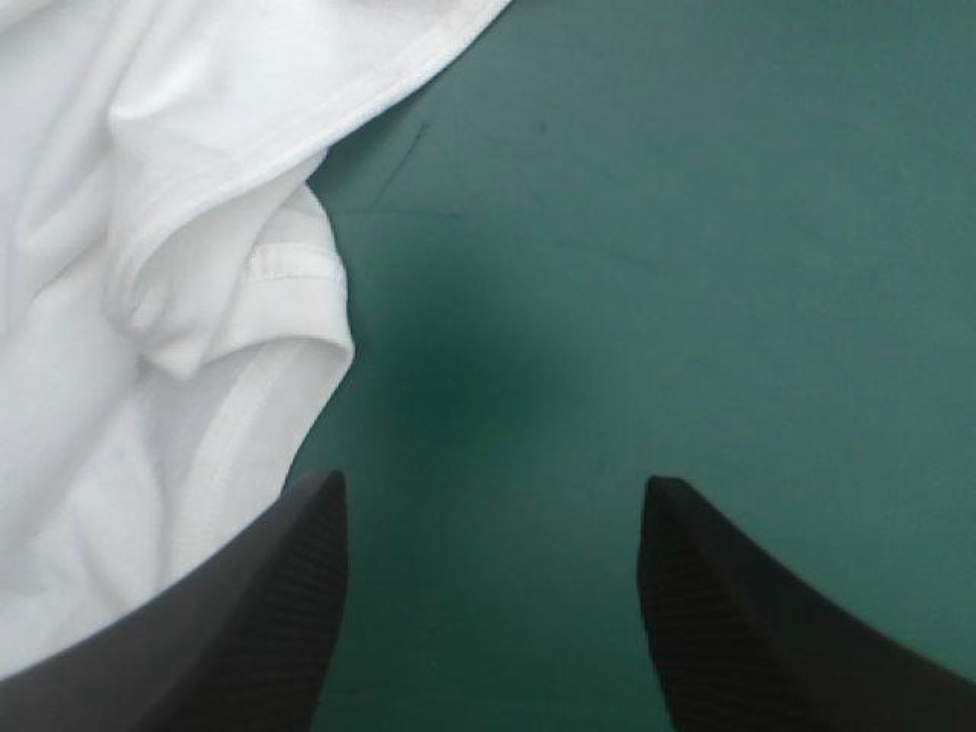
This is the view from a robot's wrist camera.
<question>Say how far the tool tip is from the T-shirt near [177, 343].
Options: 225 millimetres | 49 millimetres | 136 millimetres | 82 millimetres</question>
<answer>136 millimetres</answer>
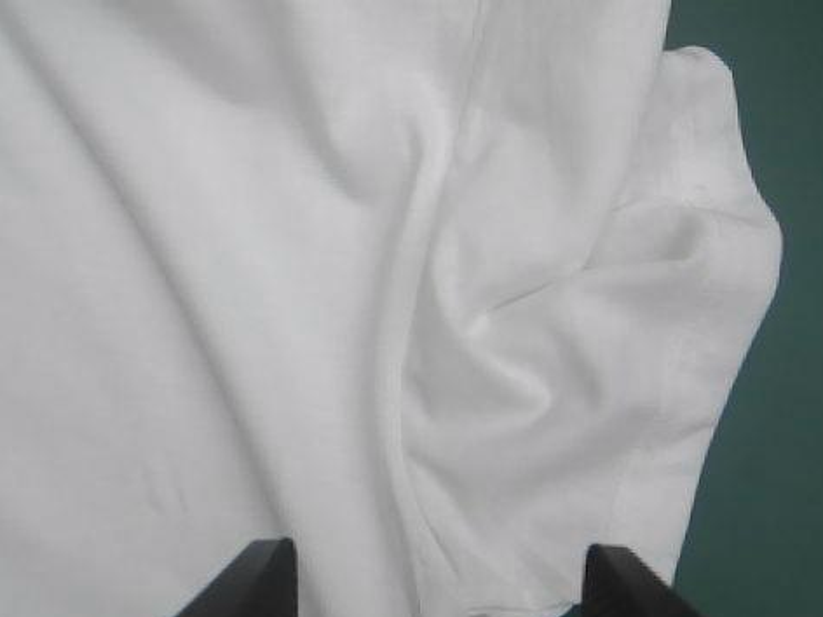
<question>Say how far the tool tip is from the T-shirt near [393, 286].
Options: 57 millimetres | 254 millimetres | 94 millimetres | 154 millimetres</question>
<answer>154 millimetres</answer>
